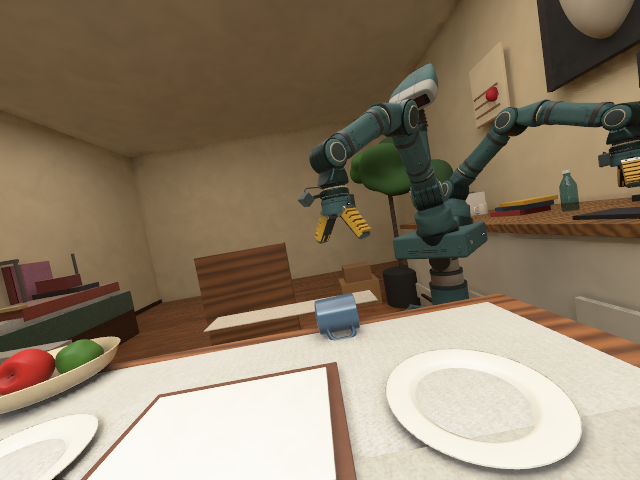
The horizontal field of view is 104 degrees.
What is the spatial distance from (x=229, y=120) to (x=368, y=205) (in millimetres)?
3098

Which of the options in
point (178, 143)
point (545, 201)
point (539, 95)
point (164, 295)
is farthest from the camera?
point (164, 295)

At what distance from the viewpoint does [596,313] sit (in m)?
0.920

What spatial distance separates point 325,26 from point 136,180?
4756 mm

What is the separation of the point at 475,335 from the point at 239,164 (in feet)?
17.908

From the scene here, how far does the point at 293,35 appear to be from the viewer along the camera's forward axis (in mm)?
2701

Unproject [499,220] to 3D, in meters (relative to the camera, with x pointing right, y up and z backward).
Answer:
(1.077, 0.117, -1.511)

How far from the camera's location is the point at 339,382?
0.413 metres

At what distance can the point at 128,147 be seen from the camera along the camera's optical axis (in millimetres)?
4721

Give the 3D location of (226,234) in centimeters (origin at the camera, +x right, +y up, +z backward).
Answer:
(-198.3, 11.7, -534.0)

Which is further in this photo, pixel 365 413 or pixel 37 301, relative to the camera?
pixel 37 301

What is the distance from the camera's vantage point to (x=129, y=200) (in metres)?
4.975

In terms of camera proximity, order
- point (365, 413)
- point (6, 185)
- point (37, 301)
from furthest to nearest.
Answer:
point (6, 185)
point (37, 301)
point (365, 413)

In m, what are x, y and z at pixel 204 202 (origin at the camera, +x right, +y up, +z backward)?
(-2.426, 0.788, -5.291)

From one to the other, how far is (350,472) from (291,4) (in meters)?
3.190

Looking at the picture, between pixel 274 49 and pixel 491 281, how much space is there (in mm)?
3164

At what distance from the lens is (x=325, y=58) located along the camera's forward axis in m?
3.170

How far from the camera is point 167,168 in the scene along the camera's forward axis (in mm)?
5232

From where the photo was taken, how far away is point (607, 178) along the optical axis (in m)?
1.614

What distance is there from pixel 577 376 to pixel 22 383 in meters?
1.064

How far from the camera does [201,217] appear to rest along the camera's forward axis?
530.7cm

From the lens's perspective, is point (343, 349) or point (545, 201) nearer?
point (343, 349)
